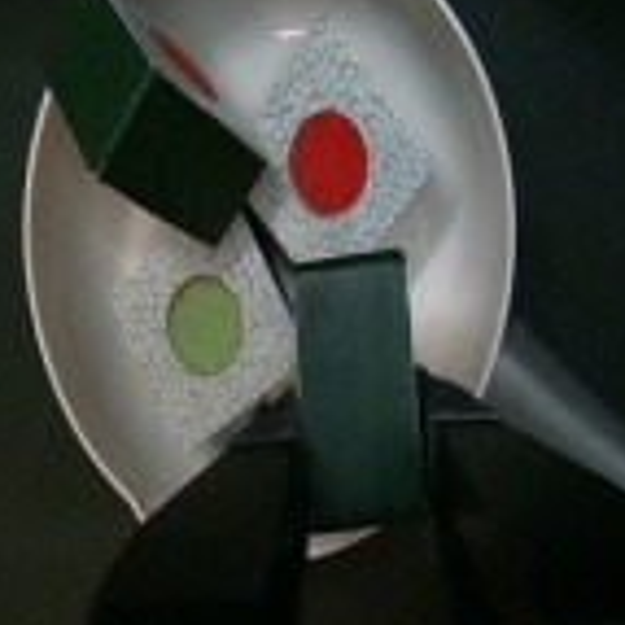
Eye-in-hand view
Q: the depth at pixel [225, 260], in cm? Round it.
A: Around 17 centimeters.
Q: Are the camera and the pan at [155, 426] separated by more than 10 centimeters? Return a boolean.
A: True
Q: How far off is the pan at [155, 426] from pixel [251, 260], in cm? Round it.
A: Around 4 centimeters.
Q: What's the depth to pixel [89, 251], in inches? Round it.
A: Around 7 inches.
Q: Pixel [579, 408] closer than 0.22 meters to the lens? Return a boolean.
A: True
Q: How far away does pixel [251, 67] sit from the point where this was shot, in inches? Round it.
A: Around 7 inches.
